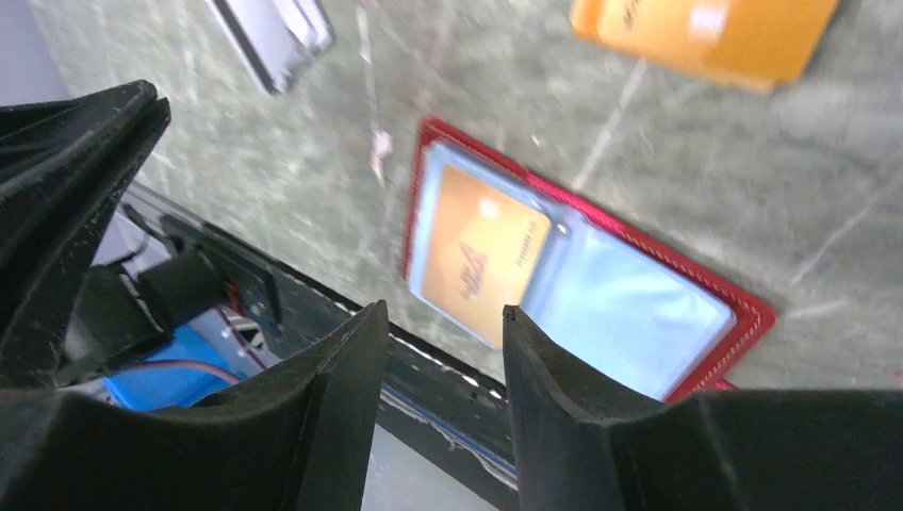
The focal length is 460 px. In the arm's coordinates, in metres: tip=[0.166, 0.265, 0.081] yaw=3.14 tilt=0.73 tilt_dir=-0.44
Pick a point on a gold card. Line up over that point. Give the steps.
Gold card: pixel (487, 240)
Going straight down, the gripper lands at: (542, 234)
Offset right in the picture ≈ -0.026 m
Offset up in the picture ≈ -0.012 m
Picture right, in the arm's axes = (cos(yaw), sin(yaw)) = (cos(3.14), sin(3.14)) = (-1.000, 0.002)
Picture up, in the arm's axes = (-sin(yaw), cos(yaw)) = (-0.002, -1.000)
Move = offset right · picture right + offset up · picture up = -0.026 · (-1.000, 0.002) + (-0.012) · (-0.002, -1.000) = (0.026, 0.012) m
Goal = tip + move = (0.166, 0.265) + (0.026, 0.012) = (0.192, 0.277) m
Length of the move = √(0.026² + 0.012²) = 0.029 m
Lined up before the move (within 0.02 m)? 0.029 ≥ 0.02, so no
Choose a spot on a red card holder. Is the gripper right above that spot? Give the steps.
Red card holder: pixel (754, 314)
Going straight down, the gripper lands at: (542, 234)
Offset right in the picture ≈ 0.079 m
Offset up in the picture ≈ -0.008 m
Picture right, in the arm's axes = (cos(yaw), sin(yaw)) = (cos(3.14), sin(3.14)) = (-1.000, 0.002)
Picture up, in the arm's axes = (-sin(yaw), cos(yaw)) = (-0.002, -1.000)
Move = offset right · picture right + offset up · picture up = 0.079 · (-1.000, 0.002) + (-0.008) · (-0.002, -1.000) = (-0.079, 0.008) m
Goal = tip + move = (0.166, 0.265) + (-0.079, 0.008) = (0.087, 0.273) m
Length of the move = √((-0.079)² + 0.008²) = 0.079 m
Lined up (within 0.02 m)? 0.079 ≥ 0.02, so no
